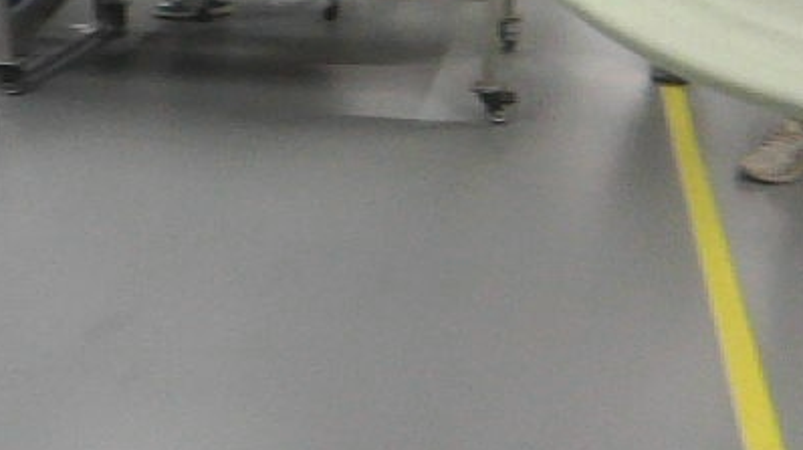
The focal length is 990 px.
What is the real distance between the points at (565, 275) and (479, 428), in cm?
52.3
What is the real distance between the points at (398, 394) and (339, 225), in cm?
62.4
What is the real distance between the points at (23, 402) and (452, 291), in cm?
82.2
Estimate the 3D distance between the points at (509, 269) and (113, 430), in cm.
82.7
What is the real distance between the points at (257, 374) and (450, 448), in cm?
37.8
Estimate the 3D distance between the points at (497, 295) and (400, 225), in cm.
33.4
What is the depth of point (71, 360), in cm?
175.8
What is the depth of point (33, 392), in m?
1.638
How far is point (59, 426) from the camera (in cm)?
156.2
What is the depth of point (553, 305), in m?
1.840
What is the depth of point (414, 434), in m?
1.524
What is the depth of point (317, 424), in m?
1.554
